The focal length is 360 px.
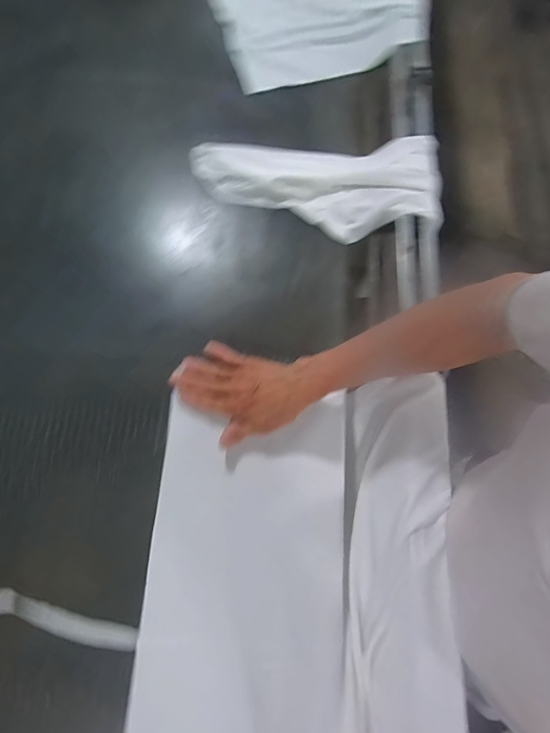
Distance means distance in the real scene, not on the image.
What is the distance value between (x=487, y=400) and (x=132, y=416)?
0.497m

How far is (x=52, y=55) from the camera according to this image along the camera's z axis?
2.048ft

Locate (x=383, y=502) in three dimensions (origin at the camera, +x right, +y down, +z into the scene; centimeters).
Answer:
(13.0, 16.3, 43.1)

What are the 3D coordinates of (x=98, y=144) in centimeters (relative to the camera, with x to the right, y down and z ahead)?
(-30.2, -38.1, 61.6)

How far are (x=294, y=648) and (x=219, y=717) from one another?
0.327 ft

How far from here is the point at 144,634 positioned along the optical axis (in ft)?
1.287

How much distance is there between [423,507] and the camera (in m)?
0.421

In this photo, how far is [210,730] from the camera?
14.70 inches

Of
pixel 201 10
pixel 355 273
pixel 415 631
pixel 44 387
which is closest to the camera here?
pixel 415 631

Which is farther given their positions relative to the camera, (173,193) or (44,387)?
(173,193)

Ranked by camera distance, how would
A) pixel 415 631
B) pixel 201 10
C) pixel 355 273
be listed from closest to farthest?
pixel 415 631 → pixel 355 273 → pixel 201 10

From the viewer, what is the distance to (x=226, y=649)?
0.396 metres

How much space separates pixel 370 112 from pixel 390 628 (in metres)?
0.762

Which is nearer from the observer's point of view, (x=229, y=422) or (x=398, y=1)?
(x=229, y=422)

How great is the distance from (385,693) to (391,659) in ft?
0.109

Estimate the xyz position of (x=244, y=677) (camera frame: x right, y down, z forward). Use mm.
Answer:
(-33, 339, 391)

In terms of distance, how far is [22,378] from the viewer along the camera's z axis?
0.479m

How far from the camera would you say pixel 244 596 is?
1.365 feet

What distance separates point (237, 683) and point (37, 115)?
34.88 inches

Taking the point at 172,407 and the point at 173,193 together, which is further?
the point at 173,193

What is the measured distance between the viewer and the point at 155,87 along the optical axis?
0.641m

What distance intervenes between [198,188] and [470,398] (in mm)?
530

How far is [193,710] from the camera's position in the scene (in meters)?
0.377
